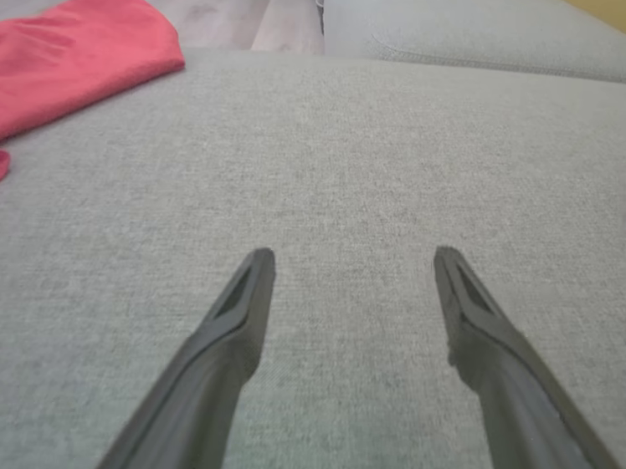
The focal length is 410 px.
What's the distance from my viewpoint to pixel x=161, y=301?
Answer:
15.6 cm.
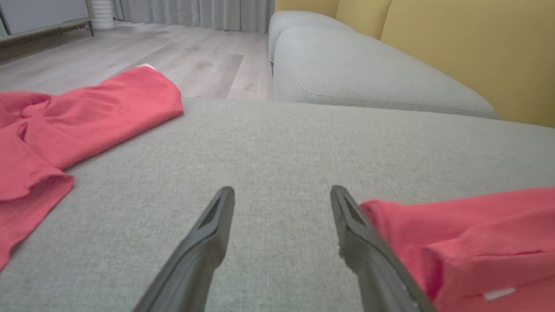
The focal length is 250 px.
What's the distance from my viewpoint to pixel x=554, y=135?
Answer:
40.5 cm.
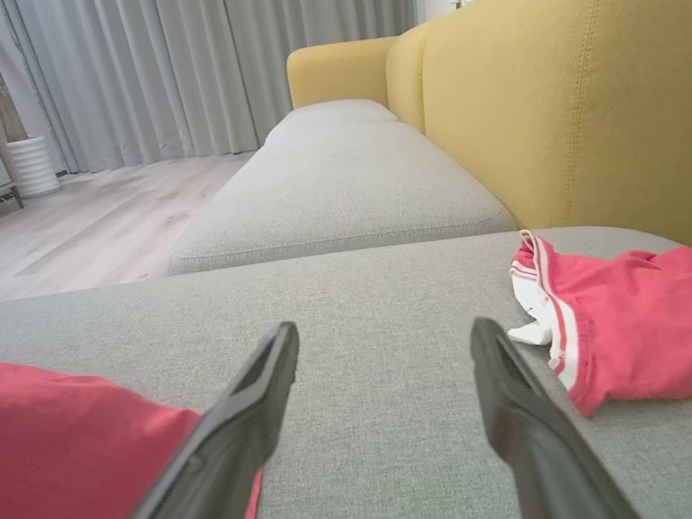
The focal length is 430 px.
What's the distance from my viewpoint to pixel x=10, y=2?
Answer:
328.9 cm.
